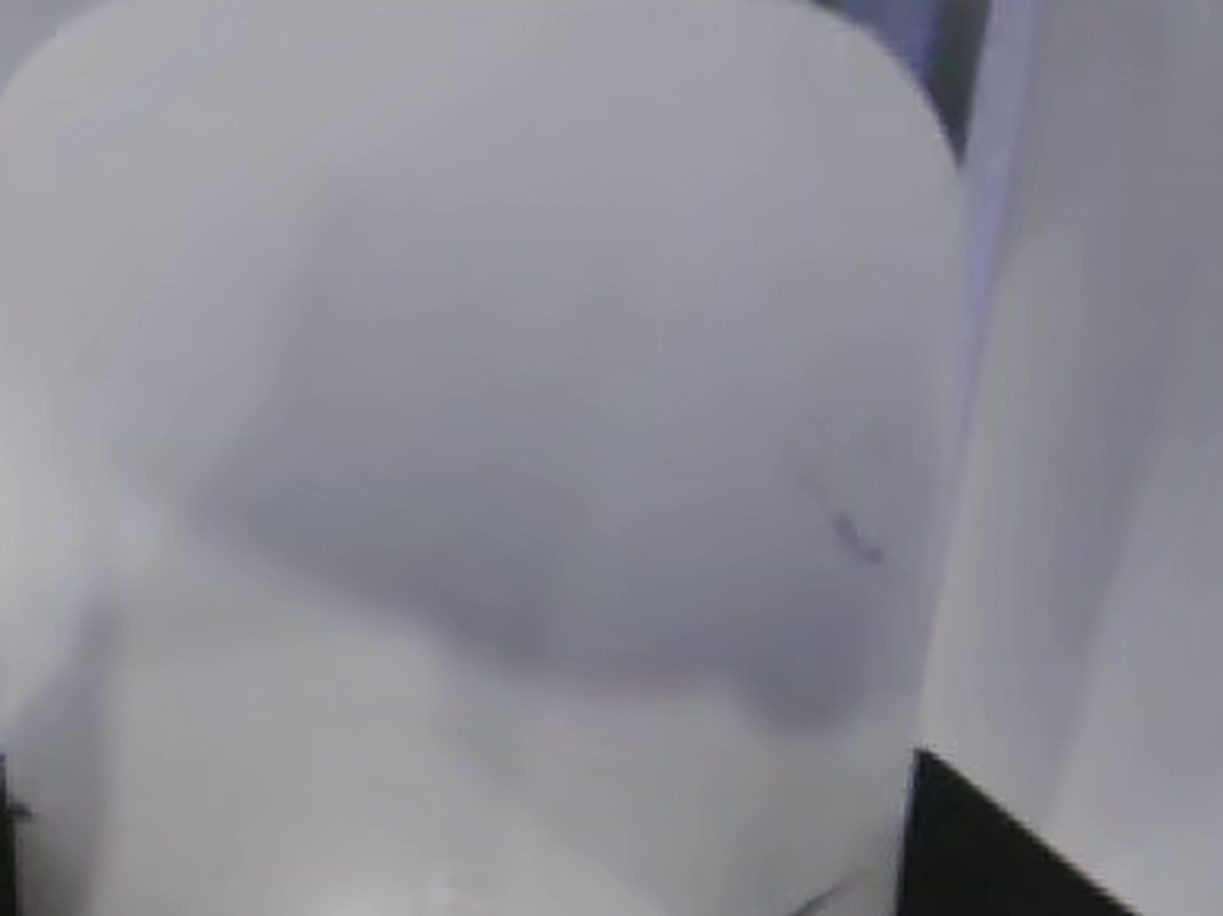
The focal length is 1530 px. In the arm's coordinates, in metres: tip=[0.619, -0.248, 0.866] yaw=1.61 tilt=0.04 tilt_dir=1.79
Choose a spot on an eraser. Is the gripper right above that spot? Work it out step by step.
Eraser: pixel (458, 651)
Going straight down, the gripper lands at: (448, 852)
Gap right in the picture ≈ -0.001 m
Gap up in the picture ≈ 0.024 m
Picture right, in the arm's axes = (cos(yaw), sin(yaw)) = (cos(1.61), sin(1.61)) = (-0.039, 0.999)
Picture up, in the arm's axes = (-sin(yaw), cos(yaw)) = (-0.999, -0.039)
Move = gap right × picture right + gap up × picture up = -0.001 × (-0.039, 0.999) + 0.024 × (-0.999, -0.039) = (-0.024, -0.002) m
Target = tip + move = (0.619, -0.248) + (-0.024, -0.002) = (0.595, -0.250) m
Length of the move = √((-0.024)² + (-0.002)²) = 0.024 m
Lined up (within 0.02 m)? 0.024 ≥ 0.02, so no
